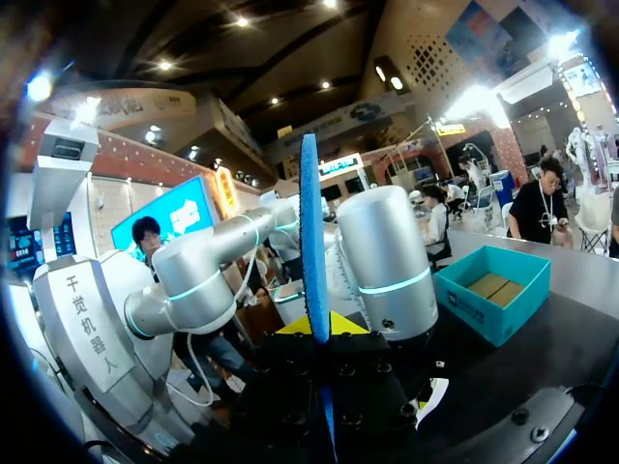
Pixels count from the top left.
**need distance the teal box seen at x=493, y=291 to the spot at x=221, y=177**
Close to 18.2 ft.

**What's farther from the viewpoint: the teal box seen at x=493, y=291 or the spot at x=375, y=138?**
The farther one is the spot at x=375, y=138.

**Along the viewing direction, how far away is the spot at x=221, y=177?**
About 15.3 ft from the camera.

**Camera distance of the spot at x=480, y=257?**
The depth is 2.2 ft.

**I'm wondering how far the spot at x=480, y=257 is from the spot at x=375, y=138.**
About 23.7 ft.

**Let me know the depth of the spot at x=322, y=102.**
The spot at x=322, y=102 sits about 19.4 ft away.

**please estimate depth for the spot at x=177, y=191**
Estimated at 3.9 ft.

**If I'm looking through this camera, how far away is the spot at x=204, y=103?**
Its depth is about 10.7 ft.

